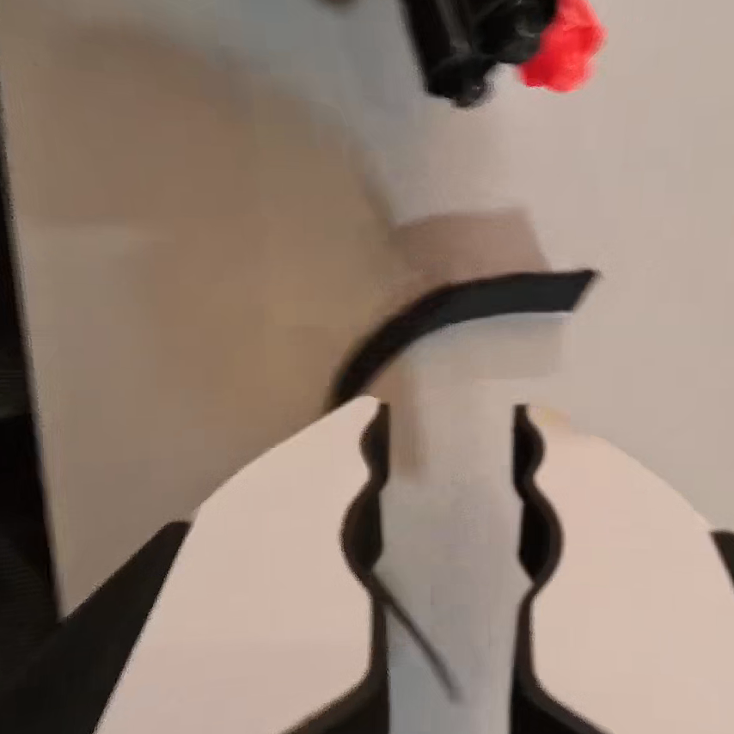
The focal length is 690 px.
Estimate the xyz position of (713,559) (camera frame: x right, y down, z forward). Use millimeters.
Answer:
(46, 26, 83)

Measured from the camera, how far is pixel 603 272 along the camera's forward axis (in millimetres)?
201

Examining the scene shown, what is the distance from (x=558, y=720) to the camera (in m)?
0.064

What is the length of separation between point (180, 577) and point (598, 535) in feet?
0.178

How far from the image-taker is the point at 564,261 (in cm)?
20.0

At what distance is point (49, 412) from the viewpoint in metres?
0.174

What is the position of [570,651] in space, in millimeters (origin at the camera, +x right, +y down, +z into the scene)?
(23, 32, 72)

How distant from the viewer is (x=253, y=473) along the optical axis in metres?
0.108

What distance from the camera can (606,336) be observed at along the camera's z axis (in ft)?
0.642

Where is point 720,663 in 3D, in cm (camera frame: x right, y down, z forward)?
(3.9, 3.3, 6.8)

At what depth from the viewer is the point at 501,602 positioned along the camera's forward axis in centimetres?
17.3

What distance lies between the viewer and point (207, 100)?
0.199 meters

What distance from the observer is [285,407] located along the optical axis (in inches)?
7.10
